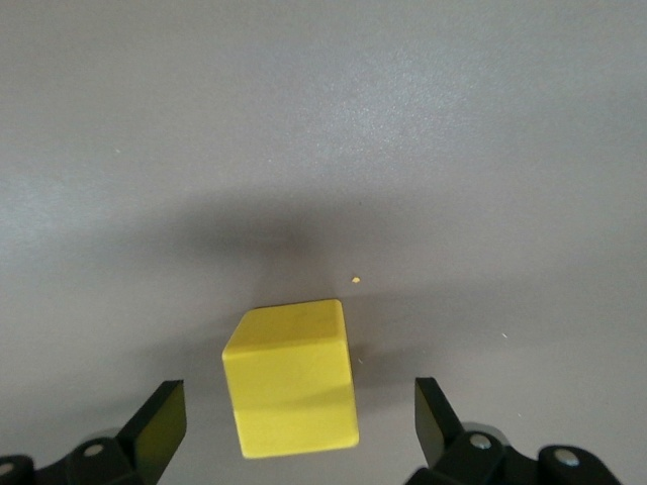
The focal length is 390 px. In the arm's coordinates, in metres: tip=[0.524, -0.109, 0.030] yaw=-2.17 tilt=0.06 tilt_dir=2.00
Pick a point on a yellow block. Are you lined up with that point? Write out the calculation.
Yellow block: at (286, 363)
Spot straight below the gripper: (300, 386)
Offset right in the picture ≈ -0.006 m
Offset up in the picture ≈ 0.012 m
Picture right, in the arm's axes = (cos(yaw), sin(yaw)) = (cos(-2.17), sin(-2.17)) = (-0.564, -0.826)
Picture up, in the arm's axes = (-sin(yaw), cos(yaw)) = (0.826, -0.564)
Move = offset right · picture right + offset up · picture up = -0.006 · (-0.564, -0.826) + 0.012 · (0.826, -0.564) = (0.013, -0.002) m
Target = tip + move = (0.524, -0.109) + (0.013, -0.002) = (0.537, -0.111) m
Length of the move = √(0.013² + (-0.002)²) = 0.013 m
Lined up (within 0.02 m)? 0.013 < 0.02, so yes
